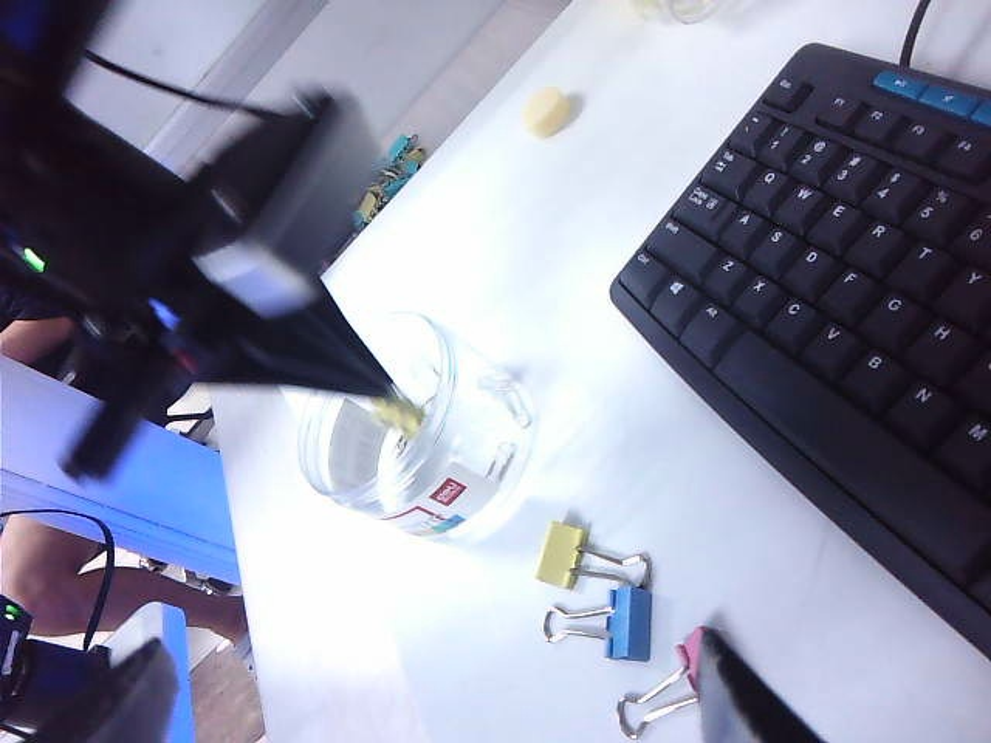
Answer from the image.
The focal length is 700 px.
the yellow clip at [565, 540] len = 2.6 cm
the yellow clip at [565, 540]_width = 1.7 cm
sensor-to-yellow clip at [565, 540] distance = 30.4 cm
